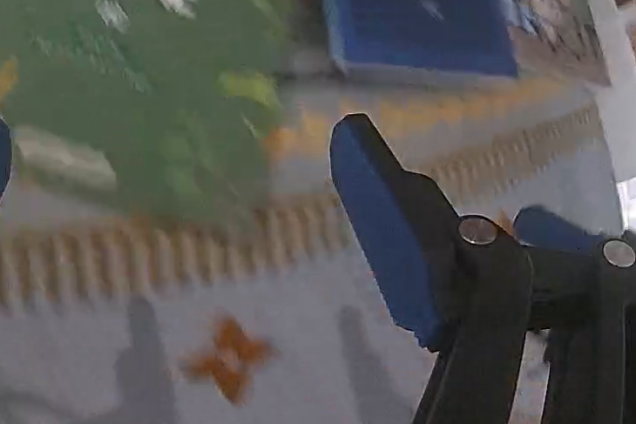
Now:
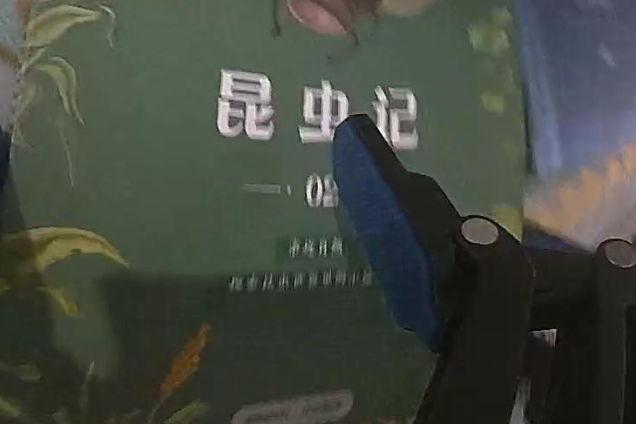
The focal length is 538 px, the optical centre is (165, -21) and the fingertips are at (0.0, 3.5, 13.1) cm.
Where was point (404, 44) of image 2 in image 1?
out of view
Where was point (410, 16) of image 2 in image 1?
out of view
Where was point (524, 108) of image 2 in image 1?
[307, 18]
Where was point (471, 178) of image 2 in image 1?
[236, 42]
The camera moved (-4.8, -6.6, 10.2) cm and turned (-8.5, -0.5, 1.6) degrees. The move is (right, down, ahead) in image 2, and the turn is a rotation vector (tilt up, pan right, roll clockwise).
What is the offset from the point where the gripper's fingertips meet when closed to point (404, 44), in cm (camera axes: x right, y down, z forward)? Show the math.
In image 1: out of view, so can't triangulate
Estimated depth ≈ 14.7 cm
Right of the camera ≈ 7.1 cm
Down from the camera ≈ 1.9 cm
From the fingertips = (right, down, depth) − fingertips = (7.1, 1.9, 14.7) − (0.0, 3.5, 13.1) = (7.1, -1.6, 1.6) cm
If I closed now, would that point be between the fingertips? no
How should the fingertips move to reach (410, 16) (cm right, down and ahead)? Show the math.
In image 1: out of view, so can't triangulate
Estimated depth ≈ 15.1 cm
Right of the camera ≈ 7.4 cm
Down from the camera ≈ 1.1 cm
From the fingertips = (right, down, depth) − fingertips = (7.4, 1.1, 15.1) − (0.0, 3.5, 13.1) = (7.4, -2.4, 2.0) cm
If I closed now, would that point be between the fingertips? no
